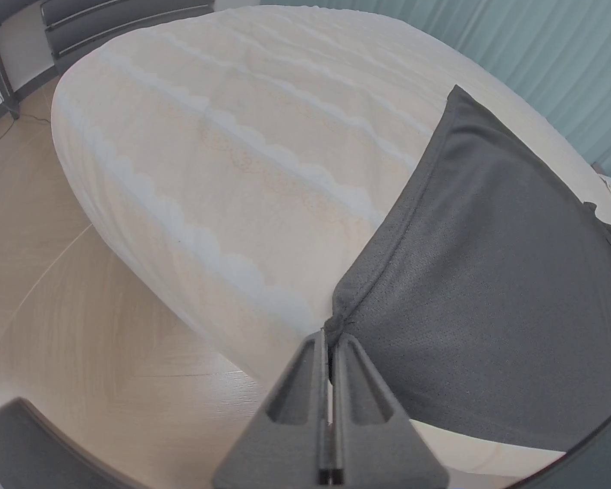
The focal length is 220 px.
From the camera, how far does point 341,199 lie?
0.453 feet

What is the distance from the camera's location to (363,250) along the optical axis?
0.411 feet

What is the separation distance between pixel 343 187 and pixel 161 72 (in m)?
0.221

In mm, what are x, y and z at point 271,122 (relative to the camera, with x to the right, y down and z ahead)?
(-28, -93, 158)

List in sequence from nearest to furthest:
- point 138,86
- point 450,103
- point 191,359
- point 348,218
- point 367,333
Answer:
1. point 367,333
2. point 348,218
3. point 138,86
4. point 450,103
5. point 191,359

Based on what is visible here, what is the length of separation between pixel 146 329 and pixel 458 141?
66.0cm

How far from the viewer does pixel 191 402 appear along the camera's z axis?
0.406 meters

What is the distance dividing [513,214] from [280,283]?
0.707 feet

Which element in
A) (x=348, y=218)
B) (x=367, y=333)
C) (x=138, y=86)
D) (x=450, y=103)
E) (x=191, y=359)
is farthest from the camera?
(x=191, y=359)

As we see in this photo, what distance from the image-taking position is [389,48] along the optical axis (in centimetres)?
35.2

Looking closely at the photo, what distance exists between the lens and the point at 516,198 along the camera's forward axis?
166 mm

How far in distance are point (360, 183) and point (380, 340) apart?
0.100 m

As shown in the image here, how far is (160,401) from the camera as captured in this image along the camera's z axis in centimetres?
39.1

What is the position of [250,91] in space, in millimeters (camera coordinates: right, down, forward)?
(-52, -134, 172)

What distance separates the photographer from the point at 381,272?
0.376 feet

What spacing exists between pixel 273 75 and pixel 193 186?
157 mm

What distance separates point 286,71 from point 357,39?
0.942 ft

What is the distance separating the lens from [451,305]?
0.386 ft

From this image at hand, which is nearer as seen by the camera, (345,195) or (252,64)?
(345,195)

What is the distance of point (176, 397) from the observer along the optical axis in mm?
403

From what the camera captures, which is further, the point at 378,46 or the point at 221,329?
the point at 378,46

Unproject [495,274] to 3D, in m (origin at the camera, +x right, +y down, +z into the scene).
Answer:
(0.138, 0.025, 0.131)

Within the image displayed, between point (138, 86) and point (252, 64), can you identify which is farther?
point (252, 64)
